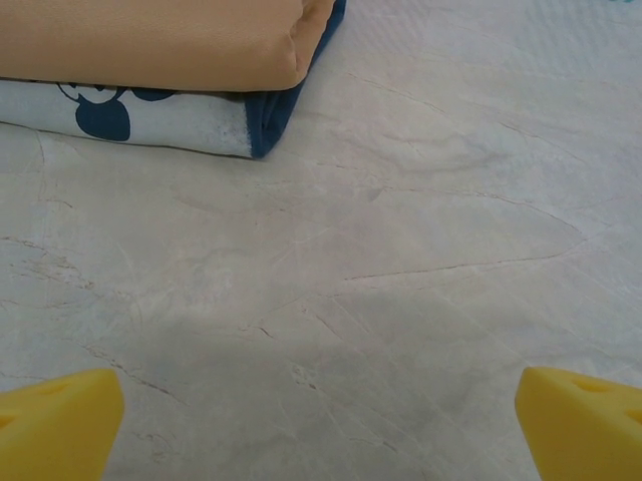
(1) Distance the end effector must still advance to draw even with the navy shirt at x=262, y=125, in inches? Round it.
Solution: 5 inches
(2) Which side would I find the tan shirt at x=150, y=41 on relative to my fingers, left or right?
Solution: left
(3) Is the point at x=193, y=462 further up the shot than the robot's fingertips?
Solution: no
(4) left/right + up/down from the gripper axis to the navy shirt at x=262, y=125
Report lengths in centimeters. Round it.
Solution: left 3 centimeters; up 4 centimeters
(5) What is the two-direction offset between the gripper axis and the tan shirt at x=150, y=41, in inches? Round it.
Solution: left 3 inches; up 3 inches
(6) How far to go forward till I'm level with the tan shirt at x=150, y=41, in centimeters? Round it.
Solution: 12 centimeters
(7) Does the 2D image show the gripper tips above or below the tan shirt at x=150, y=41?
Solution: below
